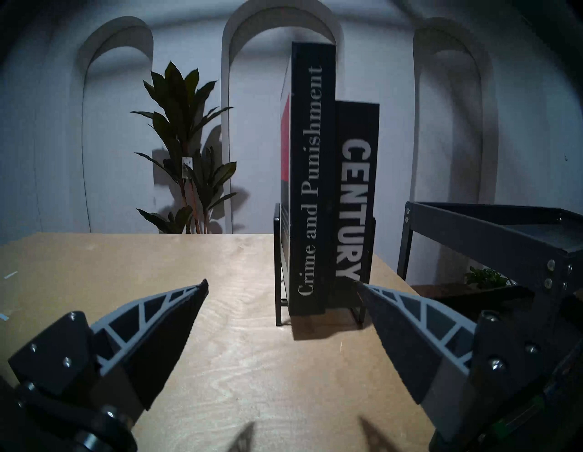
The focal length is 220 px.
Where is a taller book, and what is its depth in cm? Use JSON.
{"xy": [308, 93], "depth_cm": 18.8}
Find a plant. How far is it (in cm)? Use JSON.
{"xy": [486, 278], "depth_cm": 145.0}
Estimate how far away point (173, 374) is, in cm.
19.4
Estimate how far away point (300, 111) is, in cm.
19.1
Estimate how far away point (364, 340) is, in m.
0.24
